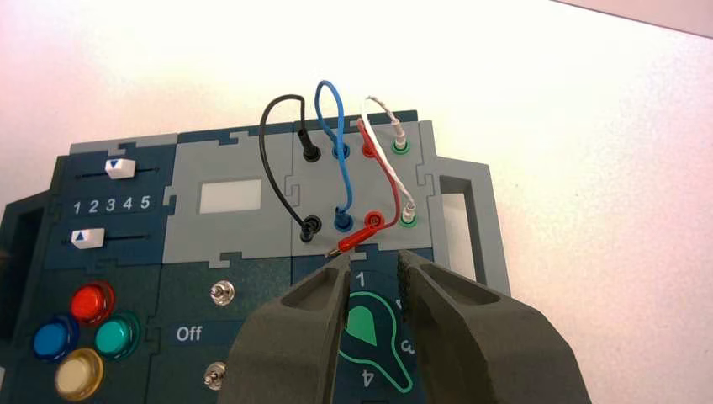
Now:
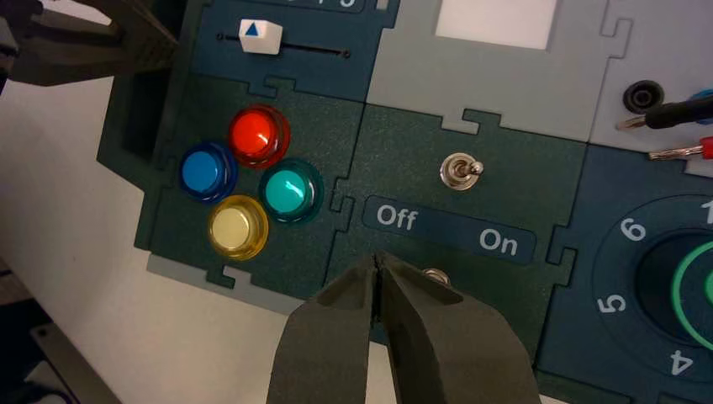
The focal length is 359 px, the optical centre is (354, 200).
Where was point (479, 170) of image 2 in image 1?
[233, 289]
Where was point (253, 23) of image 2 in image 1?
[80, 232]
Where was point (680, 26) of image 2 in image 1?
[321, 184]
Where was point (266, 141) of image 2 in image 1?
[97, 305]
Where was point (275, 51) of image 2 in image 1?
[100, 245]
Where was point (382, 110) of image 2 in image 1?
[173, 266]
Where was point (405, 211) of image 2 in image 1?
[194, 328]
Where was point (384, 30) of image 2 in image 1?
[168, 217]
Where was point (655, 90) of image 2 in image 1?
[316, 220]
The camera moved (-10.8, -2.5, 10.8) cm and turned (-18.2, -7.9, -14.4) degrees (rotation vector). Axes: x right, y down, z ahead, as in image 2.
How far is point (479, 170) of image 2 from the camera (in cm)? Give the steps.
Same point in image 1: (233, 289)
Lens distortion: small
Without the rotation = (233, 289) rotated by (18.2, 7.9, 14.4) degrees = (284, 148)
Disparity in x = 284 − 479 = -195 px
Pixels from centre = 284 − 354 = -70 px
Depth = (focal length × move right − pixels from centre × move ahead) ÷ disparity = (359 × (-10.8) − (-70) × 10.8) ÷ (-195) = (-3877.2 − (-756)) ÷ (-195) = -3121.2 ÷ (-195) = 16.0 cm
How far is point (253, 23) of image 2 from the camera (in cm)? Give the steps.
Same point in image 1: (80, 232)
Lens distortion: small
Without the rotation = (80, 232) rotated by (18.2, 7.9, 14.4) degrees = (154, 58)
Disparity in x = 154 − 253 = -99 px
Pixels from centre = 154 − 354 = -200 px
Depth = (focal length × move right − pixels from centre × move ahead) ÷ disparity = (359 × (-10.8) − (-200) × 10.8) ÷ (-99) = (-3877.2 − (-2160)) ÷ (-99) = -1717.2 ÷ (-99) = 17.3 cm
